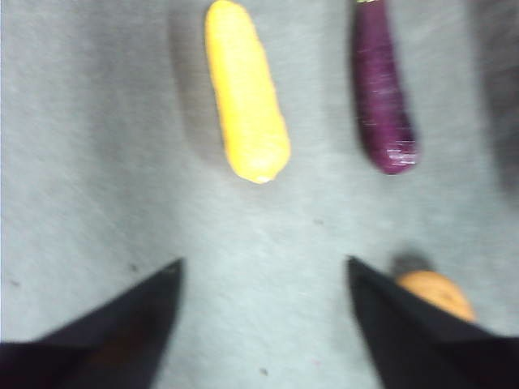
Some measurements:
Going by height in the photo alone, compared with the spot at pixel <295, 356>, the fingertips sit higher.
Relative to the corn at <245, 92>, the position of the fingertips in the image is lower.
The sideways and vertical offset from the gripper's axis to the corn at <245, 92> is 1.4 cm to the left and 4.8 cm up.
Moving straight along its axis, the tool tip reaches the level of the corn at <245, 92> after 15.7 cm.
